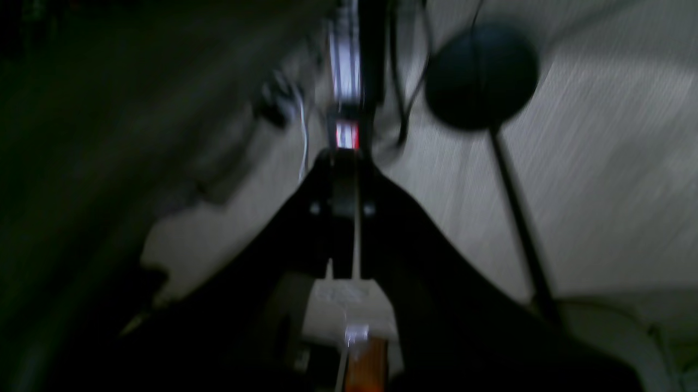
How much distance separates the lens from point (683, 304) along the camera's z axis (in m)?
0.951

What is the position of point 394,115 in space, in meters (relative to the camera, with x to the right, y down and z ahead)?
(0.104, -0.188, 0.691)

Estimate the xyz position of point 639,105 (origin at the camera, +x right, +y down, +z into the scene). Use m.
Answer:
(0.580, -0.182, 0.589)

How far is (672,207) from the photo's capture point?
727mm

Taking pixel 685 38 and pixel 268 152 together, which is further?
pixel 268 152

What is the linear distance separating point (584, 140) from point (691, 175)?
27.3cm

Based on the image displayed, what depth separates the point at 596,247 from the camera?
853 mm

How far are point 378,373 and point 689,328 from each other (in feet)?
3.897

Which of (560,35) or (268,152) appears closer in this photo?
(560,35)

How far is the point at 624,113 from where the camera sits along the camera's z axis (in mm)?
603

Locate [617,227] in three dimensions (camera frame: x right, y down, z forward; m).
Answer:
(0.722, 0.085, 0.797)

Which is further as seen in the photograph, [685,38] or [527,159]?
[527,159]

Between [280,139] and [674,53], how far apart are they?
821mm

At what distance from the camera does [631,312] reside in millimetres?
1020

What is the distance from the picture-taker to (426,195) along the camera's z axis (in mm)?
832

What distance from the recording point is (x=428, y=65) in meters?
0.594

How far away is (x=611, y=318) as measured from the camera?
104.1cm

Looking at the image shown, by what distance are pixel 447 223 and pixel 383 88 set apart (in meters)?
0.458

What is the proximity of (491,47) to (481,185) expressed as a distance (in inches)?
13.70

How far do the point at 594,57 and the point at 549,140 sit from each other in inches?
7.01

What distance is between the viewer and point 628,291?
3.122 feet
